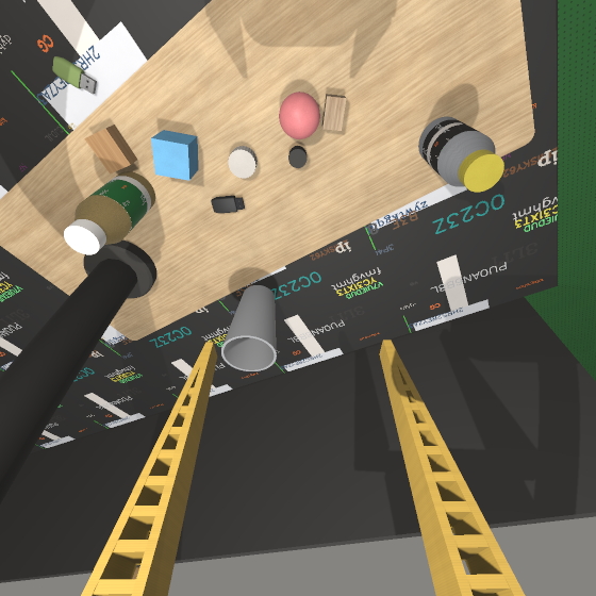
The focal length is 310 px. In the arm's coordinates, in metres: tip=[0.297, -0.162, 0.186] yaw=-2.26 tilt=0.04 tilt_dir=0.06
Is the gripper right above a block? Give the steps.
Block: at (333, 112)
Where the gripper would land: (301, 169)
Error right in the image ≈ 0.031 m
Error up in the image ≈ 0.059 m
Image right, in the arm's axes = (cos(yaw), sin(yaw)) = (cos(-2.26), sin(-2.26)) = (-0.636, -0.772)
Image up, in the arm's axes = (-sin(yaw), cos(yaw)) = (0.772, -0.636)
Move = error right · image right + error up · image up = 0.031 · (-0.636, -0.772) + 0.059 · (0.772, -0.636) = (0.026, -0.061) m
Target = tip + move = (0.297, -0.162) + (0.026, -0.061) = (0.323, -0.223) m
Length of the move = √(0.026² + (-0.061)²) = 0.066 m
Lined up (within 0.02 m)? 0.066 ≥ 0.02, so no
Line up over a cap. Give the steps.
Cap: at (297, 156)
Where the gripper would land: (301, 169)
Error right in the image ≈ -0.005 m
Error up in the image ≈ 0.017 m
Image right, in the arm's axes = (cos(yaw), sin(yaw)) = (cos(-2.26), sin(-2.26)) = (-0.636, -0.772)
Image up, in the arm's axes = (-sin(yaw), cos(yaw)) = (0.772, -0.636)
Move = error right · image right + error up · image up = -0.005 · (-0.636, -0.772) + 0.017 · (0.772, -0.636) = (0.016, -0.007) m
Target = tip + move = (0.297, -0.162) + (0.016, -0.007) = (0.313, -0.169) m
Length of the move = √(0.016² + (-0.007)²) = 0.017 m
Lined up to begin with (within 0.02 m)? 0.017 < 0.02, so yes
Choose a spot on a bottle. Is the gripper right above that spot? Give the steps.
Bottle: at (461, 154)
Where the gripper would land: (301, 169)
Error right in the image ≈ 0.133 m
Error up in the image ≈ 0.038 m
Image right, in the arm's axes = (cos(yaw), sin(yaw)) = (cos(-2.26), sin(-2.26)) = (-0.636, -0.772)
Image up, in the arm's axes = (-sin(yaw), cos(yaw)) = (0.772, -0.636)
Move = error right · image right + error up · image up = 0.133 · (-0.636, -0.772) + 0.038 · (0.772, -0.636) = (-0.055, -0.127) m
Target = tip + move = (0.297, -0.162) + (-0.055, -0.127) = (0.242, -0.289) m
Length of the move = √((-0.055)² + (-0.127)²) = 0.138 m
Lined up (within 0.02 m)? 0.138 ≥ 0.02, so no
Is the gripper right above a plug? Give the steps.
Plug: at (227, 204)
Where the gripper would land: (301, 169)
Error right in the image ≈ -0.089 m
Error up in the image ≈ -0.038 m
Image right, in the arm's axes = (cos(yaw), sin(yaw)) = (cos(-2.26), sin(-2.26)) = (-0.636, -0.772)
Image up, in the arm's axes = (-sin(yaw), cos(yaw)) = (0.772, -0.636)
Move = error right · image right + error up · image up = -0.089 · (-0.636, -0.772) + (-0.038) · (0.772, -0.636) = (0.027, 0.093) m
Target = tip + move = (0.297, -0.162) + (0.027, 0.093) = (0.324, -0.069) m
Length of the move = √(0.027² + 0.093²) = 0.097 m
Lined up (within 0.02 m)? 0.097 ≥ 0.02, so no
